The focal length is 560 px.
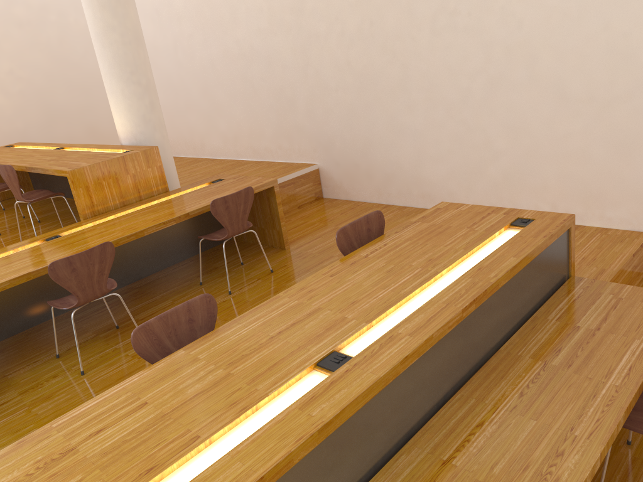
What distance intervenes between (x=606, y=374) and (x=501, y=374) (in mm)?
371

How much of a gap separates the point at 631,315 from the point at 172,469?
1976 mm

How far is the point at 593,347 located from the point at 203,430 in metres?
1.56

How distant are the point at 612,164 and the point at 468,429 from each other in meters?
2.79

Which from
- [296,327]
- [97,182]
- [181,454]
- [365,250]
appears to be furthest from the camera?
[97,182]

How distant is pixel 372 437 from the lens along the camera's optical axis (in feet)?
5.74

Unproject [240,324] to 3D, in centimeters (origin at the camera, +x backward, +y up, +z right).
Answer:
(-219, -33, -32)

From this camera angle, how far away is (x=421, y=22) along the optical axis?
4.51 meters

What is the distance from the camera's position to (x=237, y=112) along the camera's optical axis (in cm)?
651

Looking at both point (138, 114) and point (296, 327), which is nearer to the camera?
point (296, 327)

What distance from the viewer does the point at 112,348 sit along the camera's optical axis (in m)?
3.47

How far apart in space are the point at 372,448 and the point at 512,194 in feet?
10.6

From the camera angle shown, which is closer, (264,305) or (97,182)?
(264,305)

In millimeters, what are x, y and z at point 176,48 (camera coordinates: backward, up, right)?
(-6884, 2387, -1797)

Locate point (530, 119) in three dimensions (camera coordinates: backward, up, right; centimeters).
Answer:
(-418, 91, 157)

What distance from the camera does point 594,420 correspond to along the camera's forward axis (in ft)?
6.05

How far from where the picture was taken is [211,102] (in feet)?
22.2

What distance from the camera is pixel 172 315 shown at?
221cm

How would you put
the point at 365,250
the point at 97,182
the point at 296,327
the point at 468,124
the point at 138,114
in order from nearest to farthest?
the point at 296,327
the point at 365,250
the point at 97,182
the point at 468,124
the point at 138,114

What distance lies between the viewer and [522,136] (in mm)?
4269

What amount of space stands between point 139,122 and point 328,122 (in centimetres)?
181

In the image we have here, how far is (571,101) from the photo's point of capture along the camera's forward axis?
394cm

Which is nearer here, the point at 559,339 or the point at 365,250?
the point at 559,339
